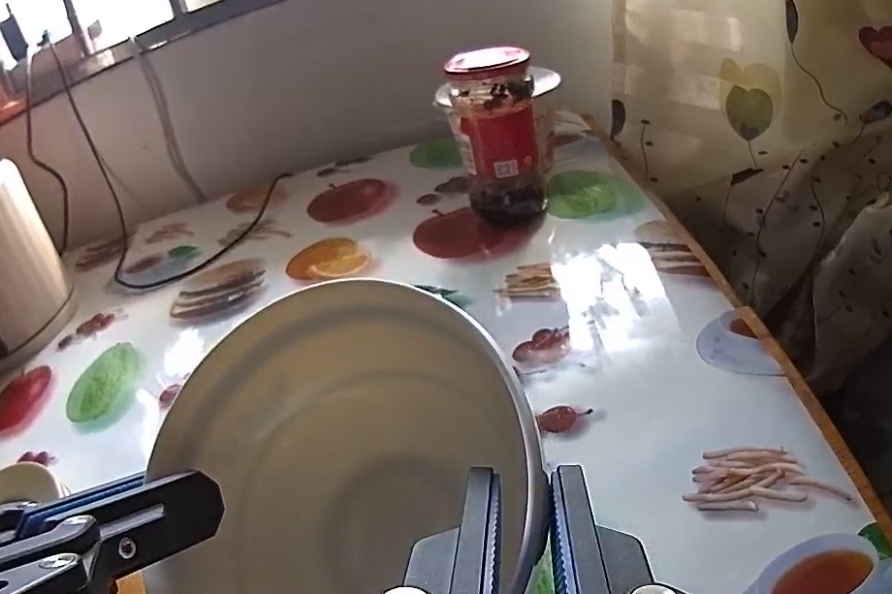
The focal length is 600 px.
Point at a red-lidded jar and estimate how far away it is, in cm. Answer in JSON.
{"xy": [492, 79], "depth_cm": 40.4}
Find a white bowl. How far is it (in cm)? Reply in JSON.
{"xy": [340, 421], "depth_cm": 15.9}
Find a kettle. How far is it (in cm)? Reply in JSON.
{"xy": [7, 276], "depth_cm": 41.2}
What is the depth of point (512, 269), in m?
0.433
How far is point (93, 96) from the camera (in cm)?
55.0
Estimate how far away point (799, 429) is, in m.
0.284
